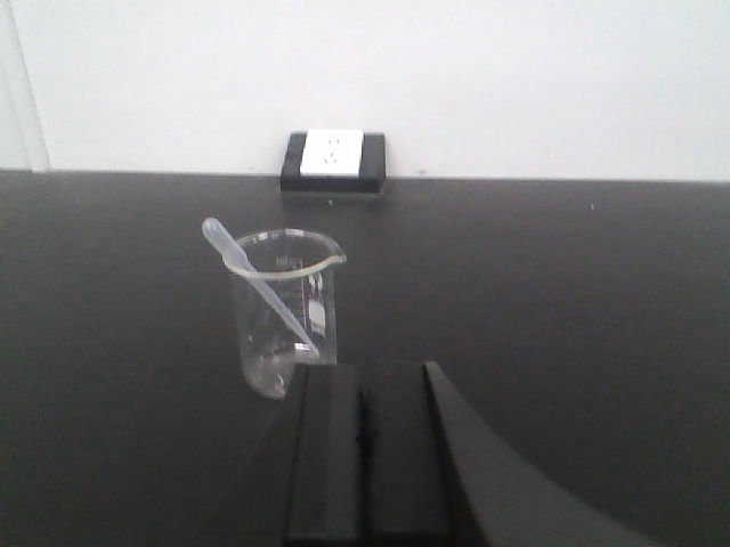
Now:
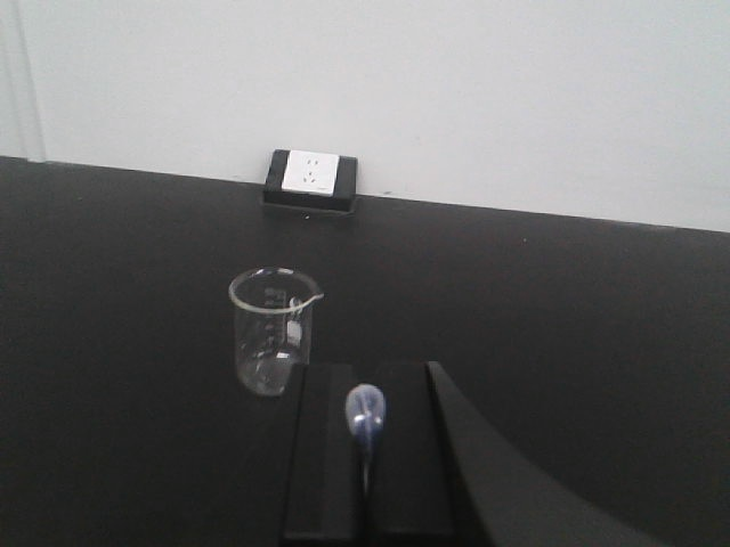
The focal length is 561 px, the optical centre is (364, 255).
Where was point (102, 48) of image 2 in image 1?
[97, 39]
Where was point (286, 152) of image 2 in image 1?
[304, 133]
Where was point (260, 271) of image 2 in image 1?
[264, 235]
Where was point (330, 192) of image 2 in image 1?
[355, 172]
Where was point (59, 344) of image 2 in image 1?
[30, 349]
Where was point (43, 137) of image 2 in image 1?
[47, 145]
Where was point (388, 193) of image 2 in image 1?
[423, 171]
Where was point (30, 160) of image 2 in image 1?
[33, 169]
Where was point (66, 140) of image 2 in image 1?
[69, 145]
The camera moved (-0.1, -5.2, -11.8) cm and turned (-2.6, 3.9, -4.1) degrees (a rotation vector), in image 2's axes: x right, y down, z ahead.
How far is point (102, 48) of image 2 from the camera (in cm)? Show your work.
In image 1: (97, 39)
Lens distortion: small
Corrected for the turn = (97, 39) rotated by (2.6, -3.9, 4.1) degrees = (61, -20)
Disparity in y = -20 - 48 = -68 px
Pixels from centre = -20 - 255 = -275 px
Depth = (focal length · move down - pixels from centre · move ahead) / disparity = (561 · (-5.2) - (-275) · (-11.8)) / (-68) = (-2917.2 - 3245) / (-68) = -6162.2 / (-68) = 90.6 cm
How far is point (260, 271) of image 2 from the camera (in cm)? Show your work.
In image 1: (264, 235)
Lens distortion: small
Corrected for the turn = (264, 235) rotated by (2.6, -3.9, 4.1) degrees = (226, 200)
Disparity in y = 200 - 271 = -71 px
Pixels from centre = 200 - 255 = -55 px
Depth = (focal length · move down - pixels from centre · move ahead) / disparity = (561 · (-5.2) - (-55) · (-11.8)) / (-71) = (-2917.2 - 649) / (-71) = -3566.2 / (-71) = 50.2 cm
